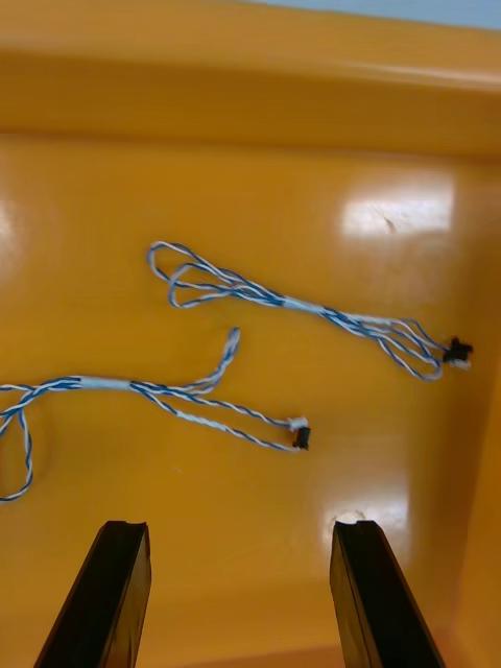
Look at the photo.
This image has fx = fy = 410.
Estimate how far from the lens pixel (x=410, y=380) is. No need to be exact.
Roughly 8 inches
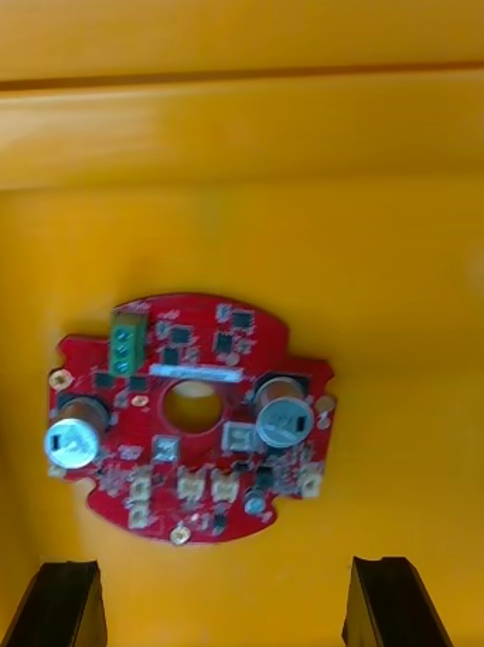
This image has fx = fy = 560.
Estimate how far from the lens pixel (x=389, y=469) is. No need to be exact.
Roughly 8 inches
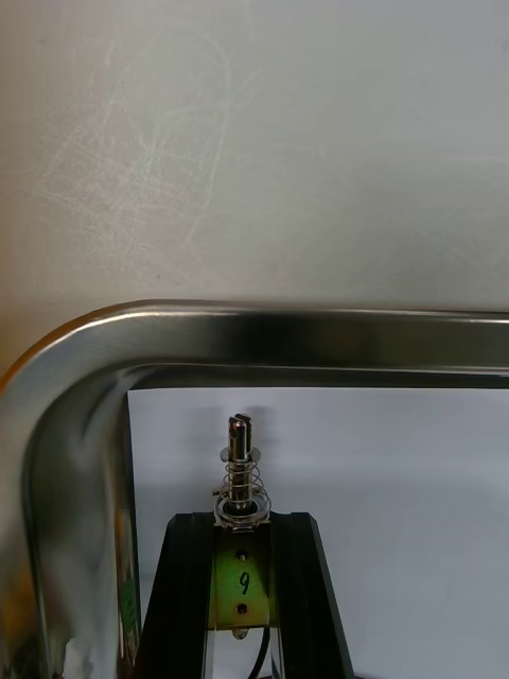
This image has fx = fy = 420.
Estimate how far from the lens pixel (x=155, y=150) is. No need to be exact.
Roughly 4 inches
